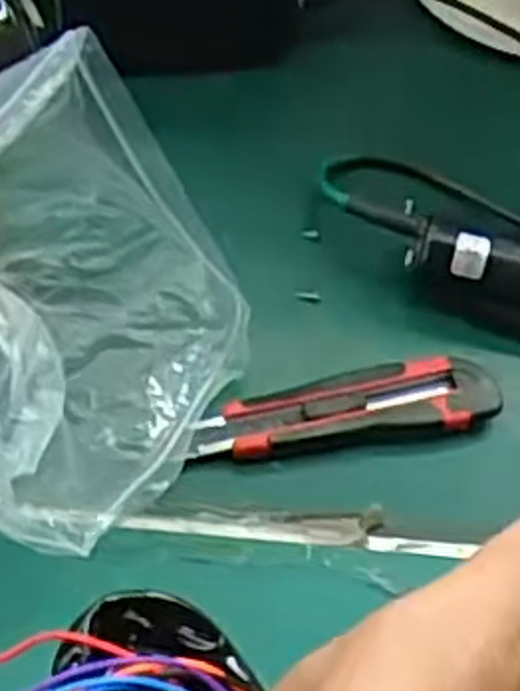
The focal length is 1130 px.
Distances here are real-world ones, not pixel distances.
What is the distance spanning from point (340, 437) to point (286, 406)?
0.031 meters

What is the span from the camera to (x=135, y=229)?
608 millimetres

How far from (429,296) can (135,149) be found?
18.7 centimetres

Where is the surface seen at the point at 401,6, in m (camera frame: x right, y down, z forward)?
(0.090, -0.213, 0.744)

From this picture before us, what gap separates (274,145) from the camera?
2.179ft

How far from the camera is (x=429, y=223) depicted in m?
0.617

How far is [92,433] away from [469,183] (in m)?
0.272

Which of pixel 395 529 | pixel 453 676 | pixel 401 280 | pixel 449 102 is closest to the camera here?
pixel 453 676

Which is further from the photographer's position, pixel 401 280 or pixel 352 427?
pixel 401 280

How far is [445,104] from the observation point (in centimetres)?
71.6

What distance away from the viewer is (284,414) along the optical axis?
560mm

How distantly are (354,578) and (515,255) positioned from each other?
0.203m

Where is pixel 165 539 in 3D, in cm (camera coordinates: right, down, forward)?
(-4.5, 9.2, 52.6)

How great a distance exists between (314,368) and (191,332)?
0.296 feet

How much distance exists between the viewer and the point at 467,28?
29.25 inches

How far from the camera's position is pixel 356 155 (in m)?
0.678

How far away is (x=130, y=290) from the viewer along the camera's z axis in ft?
1.968

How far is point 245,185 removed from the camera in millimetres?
646

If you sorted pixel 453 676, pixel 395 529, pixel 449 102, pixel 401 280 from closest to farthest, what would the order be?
pixel 453 676 < pixel 395 529 < pixel 401 280 < pixel 449 102

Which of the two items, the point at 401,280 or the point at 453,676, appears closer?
the point at 453,676

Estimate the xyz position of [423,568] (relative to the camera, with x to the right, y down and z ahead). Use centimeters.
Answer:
(7.7, 10.5, 52.5)

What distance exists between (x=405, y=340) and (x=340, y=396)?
0.251 feet

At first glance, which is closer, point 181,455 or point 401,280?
point 181,455
